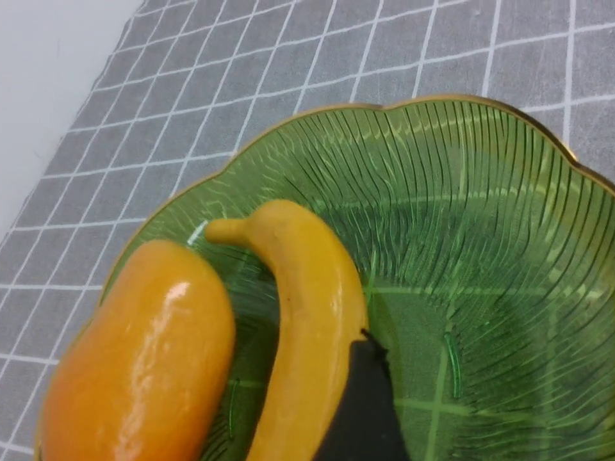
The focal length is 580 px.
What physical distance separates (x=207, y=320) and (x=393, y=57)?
0.217 meters

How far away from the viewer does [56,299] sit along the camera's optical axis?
389mm

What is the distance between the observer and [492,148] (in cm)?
25.2

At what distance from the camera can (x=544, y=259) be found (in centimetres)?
22.9

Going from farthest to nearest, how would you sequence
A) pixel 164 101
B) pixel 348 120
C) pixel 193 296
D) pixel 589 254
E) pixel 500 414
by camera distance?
1. pixel 164 101
2. pixel 348 120
3. pixel 193 296
4. pixel 589 254
5. pixel 500 414

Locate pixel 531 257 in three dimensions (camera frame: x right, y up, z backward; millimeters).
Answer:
(90, -11, -235)

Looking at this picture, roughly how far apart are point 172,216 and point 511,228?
17.2 cm

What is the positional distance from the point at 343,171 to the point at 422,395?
0.122 m

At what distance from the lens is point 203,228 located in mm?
302

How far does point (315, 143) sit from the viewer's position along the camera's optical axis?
0.976ft

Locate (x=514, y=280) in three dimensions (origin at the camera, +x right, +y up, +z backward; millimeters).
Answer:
(85, -21, -238)

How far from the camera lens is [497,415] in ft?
0.275

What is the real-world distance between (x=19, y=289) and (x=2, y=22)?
0.753 feet

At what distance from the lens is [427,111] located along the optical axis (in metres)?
0.266

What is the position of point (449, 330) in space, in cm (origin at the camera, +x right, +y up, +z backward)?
(5.9, -4.2, -24.2)

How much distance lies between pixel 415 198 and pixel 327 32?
0.634 ft

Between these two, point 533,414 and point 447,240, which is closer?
point 533,414

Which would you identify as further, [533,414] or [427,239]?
[427,239]

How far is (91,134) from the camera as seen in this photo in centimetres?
50.8

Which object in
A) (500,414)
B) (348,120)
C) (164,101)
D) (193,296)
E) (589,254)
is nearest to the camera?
(500,414)

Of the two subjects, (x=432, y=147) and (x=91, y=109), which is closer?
(x=432, y=147)

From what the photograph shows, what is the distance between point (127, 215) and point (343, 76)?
0.583 ft

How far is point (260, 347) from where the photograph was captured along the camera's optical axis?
0.930 ft
